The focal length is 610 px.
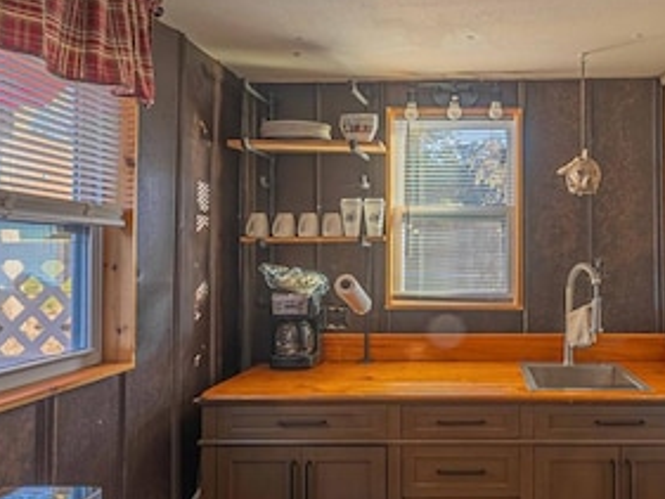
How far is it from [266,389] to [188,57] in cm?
136

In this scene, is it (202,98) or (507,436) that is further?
(202,98)

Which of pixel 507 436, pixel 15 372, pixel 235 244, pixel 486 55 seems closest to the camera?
pixel 15 372

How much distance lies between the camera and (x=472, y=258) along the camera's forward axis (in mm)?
3026

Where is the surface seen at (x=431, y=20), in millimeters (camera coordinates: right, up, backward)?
(385, 837, -2254)

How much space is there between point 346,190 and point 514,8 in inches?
51.4

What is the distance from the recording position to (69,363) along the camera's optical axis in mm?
2050

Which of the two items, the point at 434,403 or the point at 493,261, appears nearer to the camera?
the point at 434,403

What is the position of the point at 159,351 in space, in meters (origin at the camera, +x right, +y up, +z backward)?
(-0.60, -0.38, -2.39)

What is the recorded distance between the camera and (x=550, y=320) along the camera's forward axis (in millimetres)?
2882

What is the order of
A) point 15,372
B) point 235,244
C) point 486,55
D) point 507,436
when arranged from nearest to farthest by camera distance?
1. point 15,372
2. point 507,436
3. point 486,55
4. point 235,244

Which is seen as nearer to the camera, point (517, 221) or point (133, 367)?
point (133, 367)

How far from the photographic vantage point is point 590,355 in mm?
2780

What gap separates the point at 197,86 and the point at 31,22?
44.6 inches

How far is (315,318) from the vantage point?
303 cm

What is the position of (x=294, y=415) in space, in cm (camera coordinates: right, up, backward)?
(-12, -64, -236)

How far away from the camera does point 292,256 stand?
10.5 ft

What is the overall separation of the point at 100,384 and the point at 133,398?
0.61ft

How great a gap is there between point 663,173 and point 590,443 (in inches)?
57.4

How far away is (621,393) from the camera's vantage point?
6.92 ft

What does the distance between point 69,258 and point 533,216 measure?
1986 millimetres

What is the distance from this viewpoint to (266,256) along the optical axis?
10.5ft

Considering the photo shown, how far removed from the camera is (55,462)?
1.85 metres
